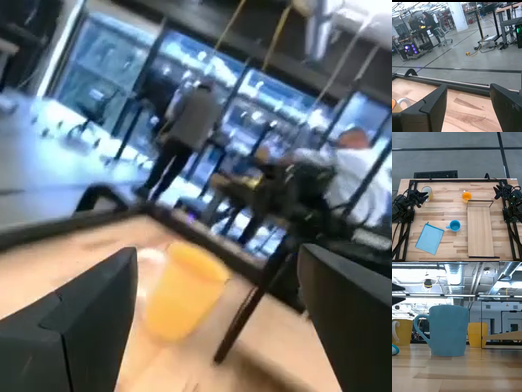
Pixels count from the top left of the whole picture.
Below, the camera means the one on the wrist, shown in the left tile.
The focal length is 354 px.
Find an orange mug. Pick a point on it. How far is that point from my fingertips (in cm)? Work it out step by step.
Where the fingertips would meet: at (216, 261), depth ≈ 11.0 cm
Orange mug: at (180, 288), depth ≈ 40.5 cm
Ahead = object depth - fingertip depth = 40.5 - 11.0 = 29.5 cm
Right of the fingertips ≈ -1.4 cm
Down from the fingertips ≈ 8.2 cm
Distance = √(ahead² + right² + down²) = √(29.5² + (-1.4)² + 8.2²) = 30.7 cm
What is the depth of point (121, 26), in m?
4.128
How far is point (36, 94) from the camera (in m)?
4.214
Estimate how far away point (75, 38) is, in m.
4.280
